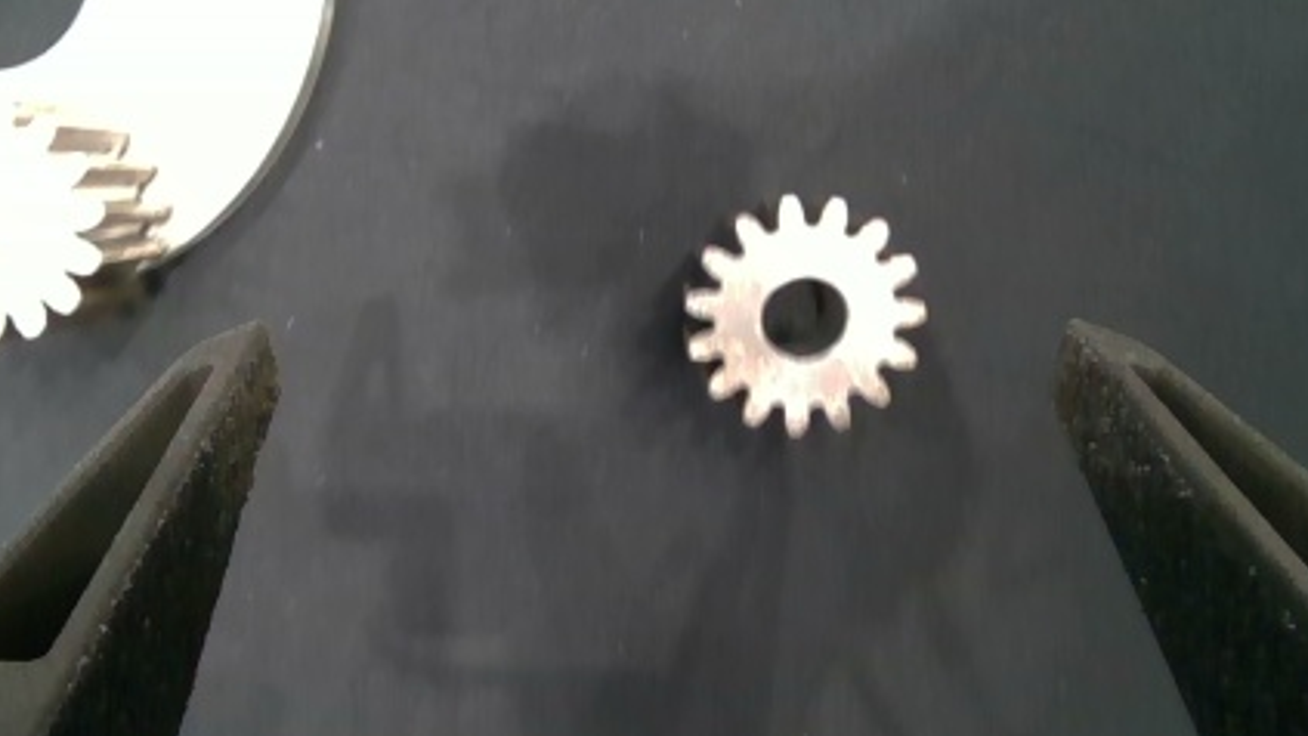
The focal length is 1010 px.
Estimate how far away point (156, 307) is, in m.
0.208
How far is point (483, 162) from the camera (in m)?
0.198
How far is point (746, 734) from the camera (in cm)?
22.0
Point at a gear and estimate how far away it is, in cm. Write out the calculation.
Pixel: (793, 255)
Opposite edges: (735, 394), (885, 230)
Span in the image = √((885 - 735)² + (394 - 230)²) = 222 px
Real span ≈ 3.9 cm
Distance from the camera = focal length · real span / span in the image = 1010 · 3.9 / 222 = 17.7 cm
